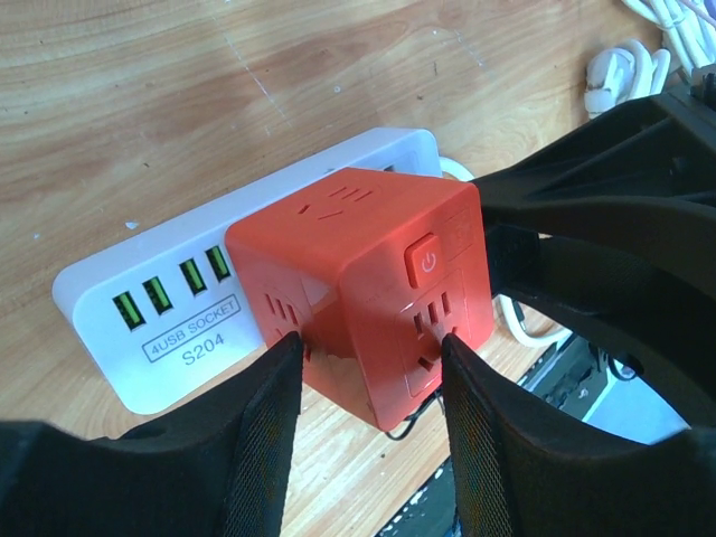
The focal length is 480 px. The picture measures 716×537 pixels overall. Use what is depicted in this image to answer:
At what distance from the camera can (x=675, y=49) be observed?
38.1 centimetres

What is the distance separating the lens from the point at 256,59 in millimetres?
188

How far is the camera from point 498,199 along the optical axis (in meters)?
0.164

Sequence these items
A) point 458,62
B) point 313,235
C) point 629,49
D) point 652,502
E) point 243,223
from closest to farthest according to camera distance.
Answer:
1. point 652,502
2. point 313,235
3. point 243,223
4. point 458,62
5. point 629,49

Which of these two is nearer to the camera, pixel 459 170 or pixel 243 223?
pixel 243 223

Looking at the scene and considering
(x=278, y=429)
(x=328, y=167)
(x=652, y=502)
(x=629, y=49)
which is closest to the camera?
(x=652, y=502)

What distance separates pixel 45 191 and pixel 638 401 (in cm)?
59.4

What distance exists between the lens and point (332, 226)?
135mm

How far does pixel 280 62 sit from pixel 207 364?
0.121 meters

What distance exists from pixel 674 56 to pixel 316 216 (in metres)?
0.410

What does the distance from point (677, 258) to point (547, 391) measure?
0.327 m

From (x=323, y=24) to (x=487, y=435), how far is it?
184 mm

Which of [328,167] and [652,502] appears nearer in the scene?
[652,502]

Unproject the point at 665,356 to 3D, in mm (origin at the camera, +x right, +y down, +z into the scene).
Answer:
(86, 25, 132)

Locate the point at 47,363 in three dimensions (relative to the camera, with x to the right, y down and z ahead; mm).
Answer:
(-105, 32, 165)

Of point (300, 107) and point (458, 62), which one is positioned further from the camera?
point (458, 62)

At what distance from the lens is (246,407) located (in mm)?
84

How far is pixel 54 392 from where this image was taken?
0.551 feet

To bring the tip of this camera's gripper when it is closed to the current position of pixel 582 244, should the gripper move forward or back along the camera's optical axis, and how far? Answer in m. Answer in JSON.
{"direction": "forward", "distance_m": 0.030}

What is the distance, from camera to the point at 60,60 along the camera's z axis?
0.492 ft

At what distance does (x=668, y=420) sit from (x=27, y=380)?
0.645 m

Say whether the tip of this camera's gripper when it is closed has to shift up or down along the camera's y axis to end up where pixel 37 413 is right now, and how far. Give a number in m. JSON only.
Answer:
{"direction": "down", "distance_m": 0.029}

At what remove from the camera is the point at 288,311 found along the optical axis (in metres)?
0.145

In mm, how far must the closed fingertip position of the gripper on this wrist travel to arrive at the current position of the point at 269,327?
37

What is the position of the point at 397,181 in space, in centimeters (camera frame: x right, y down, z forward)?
(1.3, -2.7, 15.4)

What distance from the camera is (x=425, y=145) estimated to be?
0.693ft

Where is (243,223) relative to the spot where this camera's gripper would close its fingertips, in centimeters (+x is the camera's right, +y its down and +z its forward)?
(-4.0, -3.4, 0.6)
